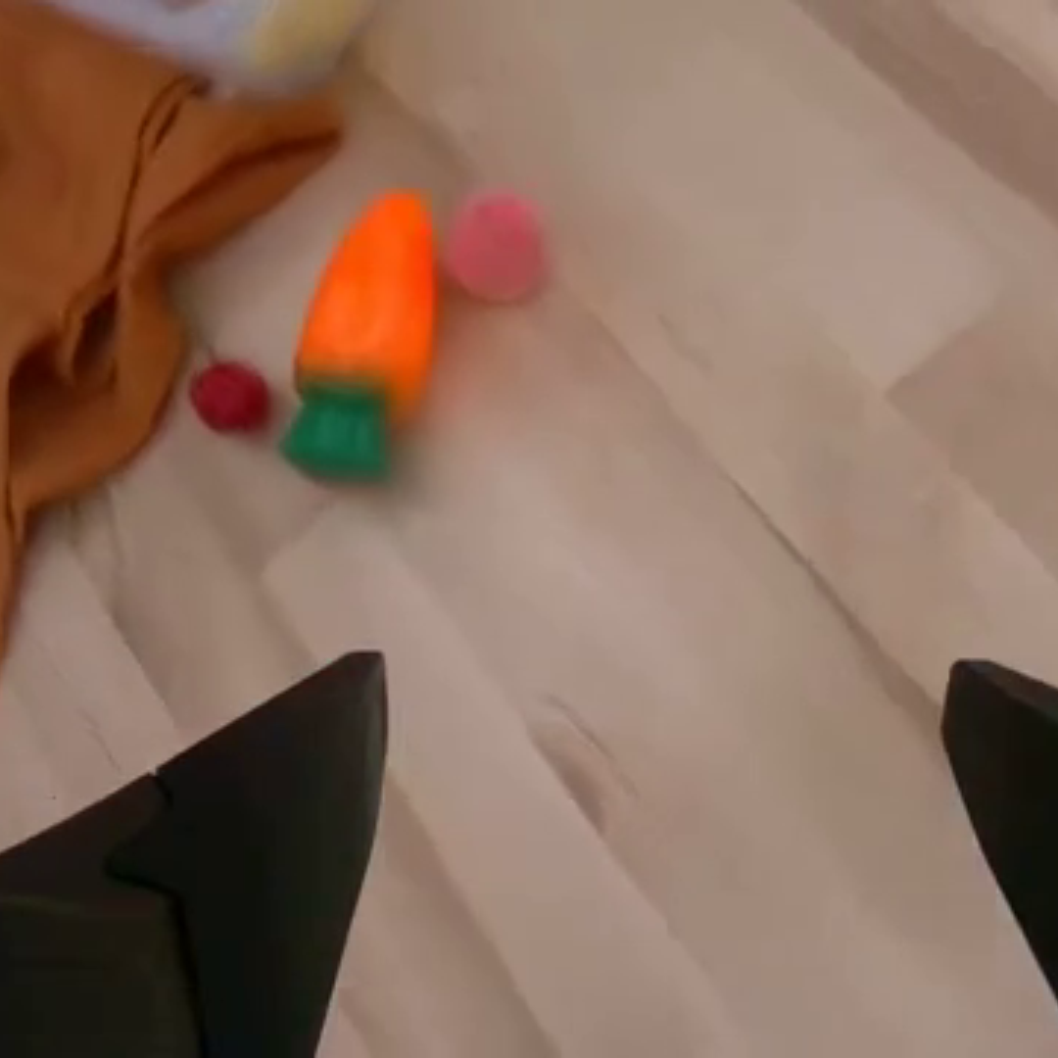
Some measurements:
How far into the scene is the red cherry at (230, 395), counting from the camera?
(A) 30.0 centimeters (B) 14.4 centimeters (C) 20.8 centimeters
(A) 30.0 centimeters
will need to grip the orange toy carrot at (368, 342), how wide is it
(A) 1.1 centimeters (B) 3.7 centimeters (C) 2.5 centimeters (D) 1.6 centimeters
(B) 3.7 centimeters
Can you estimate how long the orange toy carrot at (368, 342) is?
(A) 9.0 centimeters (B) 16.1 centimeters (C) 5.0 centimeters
(A) 9.0 centimeters
